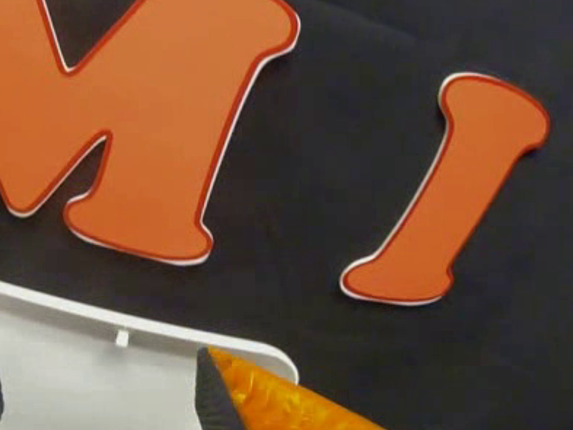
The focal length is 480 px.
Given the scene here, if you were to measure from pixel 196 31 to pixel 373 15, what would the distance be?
0.516 feet

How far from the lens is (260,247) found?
1.522ft

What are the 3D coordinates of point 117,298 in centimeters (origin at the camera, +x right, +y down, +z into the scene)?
(-17.3, 10.3, 46.9)

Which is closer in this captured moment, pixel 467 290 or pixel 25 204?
pixel 25 204

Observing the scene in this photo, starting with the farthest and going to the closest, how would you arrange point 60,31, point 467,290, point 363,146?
point 467,290
point 363,146
point 60,31

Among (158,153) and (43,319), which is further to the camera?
(158,153)

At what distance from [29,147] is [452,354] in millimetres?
627

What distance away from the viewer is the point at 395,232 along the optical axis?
0.488 m

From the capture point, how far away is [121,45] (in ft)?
1.087

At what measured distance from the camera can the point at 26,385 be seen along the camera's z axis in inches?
7.82

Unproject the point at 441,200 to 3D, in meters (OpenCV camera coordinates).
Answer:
(0.168, -0.012, 0.479)

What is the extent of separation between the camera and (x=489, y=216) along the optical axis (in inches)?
19.95

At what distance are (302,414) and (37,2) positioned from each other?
36.8 centimetres

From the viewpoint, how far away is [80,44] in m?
0.326

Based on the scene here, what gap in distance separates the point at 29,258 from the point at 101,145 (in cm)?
16.9

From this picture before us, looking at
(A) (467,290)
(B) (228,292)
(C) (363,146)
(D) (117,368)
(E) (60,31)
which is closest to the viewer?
(D) (117,368)

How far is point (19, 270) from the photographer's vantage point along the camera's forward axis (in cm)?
43.1

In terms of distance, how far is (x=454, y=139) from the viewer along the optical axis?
1.463ft

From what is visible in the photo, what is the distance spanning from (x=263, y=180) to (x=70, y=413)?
0.915 feet

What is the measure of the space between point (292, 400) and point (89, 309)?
0.105 meters

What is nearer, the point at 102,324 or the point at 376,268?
the point at 102,324

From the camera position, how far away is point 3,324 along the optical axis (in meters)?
0.178

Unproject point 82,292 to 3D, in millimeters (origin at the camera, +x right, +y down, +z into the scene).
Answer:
(-210, 98, 458)
